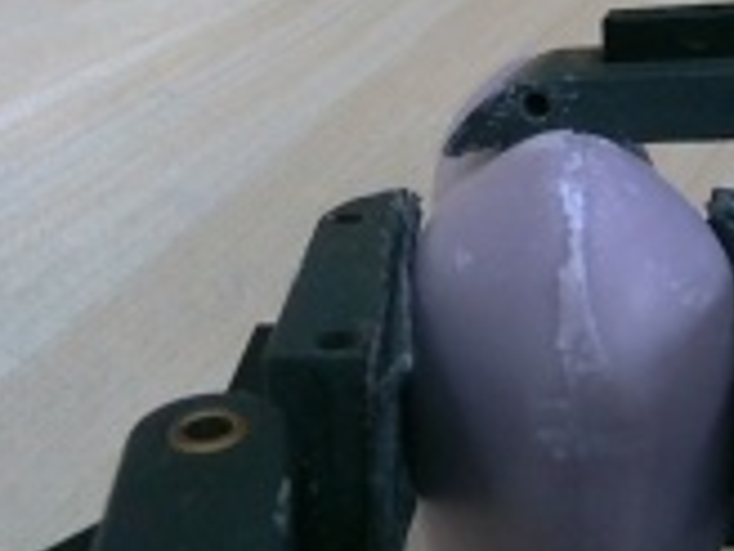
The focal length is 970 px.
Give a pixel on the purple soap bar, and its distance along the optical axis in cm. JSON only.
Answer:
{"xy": [566, 396], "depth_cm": 7.4}

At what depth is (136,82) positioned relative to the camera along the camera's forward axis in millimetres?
244

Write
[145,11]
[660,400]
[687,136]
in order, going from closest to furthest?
[660,400] → [687,136] → [145,11]

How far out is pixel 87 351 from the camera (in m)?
0.21

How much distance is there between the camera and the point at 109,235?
0.22 meters

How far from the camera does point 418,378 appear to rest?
0.09m

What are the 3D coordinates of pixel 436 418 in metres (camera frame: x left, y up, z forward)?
(-0.006, -0.012, 0.083)

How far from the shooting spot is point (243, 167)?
24.4 centimetres

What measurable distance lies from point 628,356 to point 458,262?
1.7cm

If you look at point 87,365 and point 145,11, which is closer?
point 87,365

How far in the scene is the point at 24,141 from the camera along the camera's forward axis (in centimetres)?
22.6

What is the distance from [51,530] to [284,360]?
0.451ft

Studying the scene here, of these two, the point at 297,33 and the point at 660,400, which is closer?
the point at 660,400

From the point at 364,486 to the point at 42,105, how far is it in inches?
7.15

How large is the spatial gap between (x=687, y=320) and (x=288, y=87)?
19.5 centimetres

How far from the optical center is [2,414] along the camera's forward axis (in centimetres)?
20.0

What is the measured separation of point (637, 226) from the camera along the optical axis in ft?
0.26

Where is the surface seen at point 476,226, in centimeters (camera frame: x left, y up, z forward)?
(-1.0, 0.4, 8.3)
